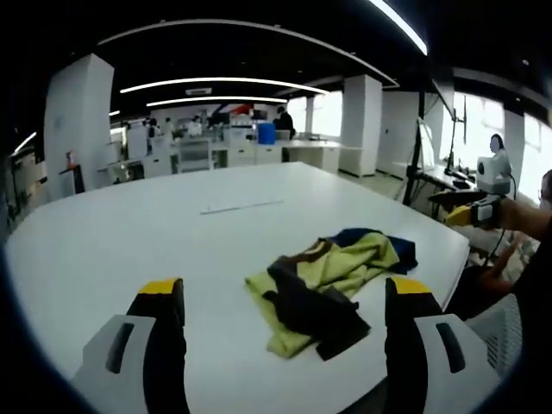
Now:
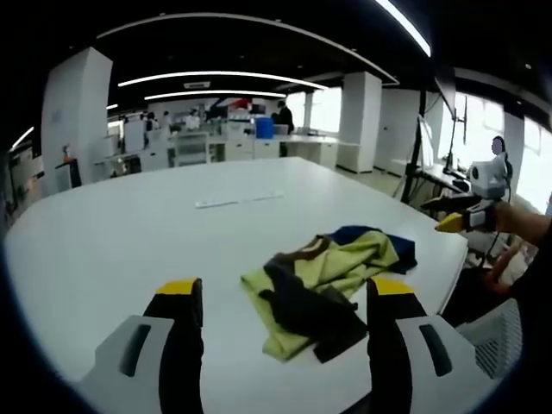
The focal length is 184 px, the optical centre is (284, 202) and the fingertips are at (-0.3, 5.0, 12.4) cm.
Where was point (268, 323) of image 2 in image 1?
[272, 323]
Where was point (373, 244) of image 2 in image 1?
[373, 246]
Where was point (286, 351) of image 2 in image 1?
[289, 349]
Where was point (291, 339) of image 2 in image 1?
[294, 338]
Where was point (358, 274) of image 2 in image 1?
[359, 275]
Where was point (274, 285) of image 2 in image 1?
[278, 286]
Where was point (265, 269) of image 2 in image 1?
[268, 271]
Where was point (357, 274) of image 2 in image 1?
[358, 275]
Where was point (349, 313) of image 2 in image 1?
[351, 312]
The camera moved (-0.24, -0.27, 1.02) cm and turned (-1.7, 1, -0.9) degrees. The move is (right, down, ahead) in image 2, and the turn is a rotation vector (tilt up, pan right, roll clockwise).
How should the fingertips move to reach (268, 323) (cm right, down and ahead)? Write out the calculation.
Same point in image 1: (272, 323)
Lens distortion: too large to triangulate
Depth by eye ~ 21.6 cm
Right of the camera ~ -2.2 cm
Down from the camera ~ 17.1 cm
From the fingertips = (right, down, depth) - fingertips = (-2.2, 17.1, 21.6) - (-0.3, 5.0, 12.4) = (-1.9, 12.1, 9.2) cm
Is that point where the fingertips would close? no
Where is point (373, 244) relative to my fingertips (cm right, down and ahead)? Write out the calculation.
Same point in image 1: (373, 246)
Lens distortion: small
Corrected for the turn = (373, 246) rotated by (1.7, -1, 0.9) degrees = (368, 241)
Shift in x = 368 - 373 = -5 px, too small to triangulate
Depth by eye ~ 32.2 cm
Right of the camera ~ 17.4 cm
Down from the camera ~ 8.3 cm
From the fingertips = (right, down, depth) - fingertips = (17.4, 8.3, 32.2) - (-0.3, 5.0, 12.4) = (17.7, 3.3, 19.8) cm
Is that point where the fingertips would close? no
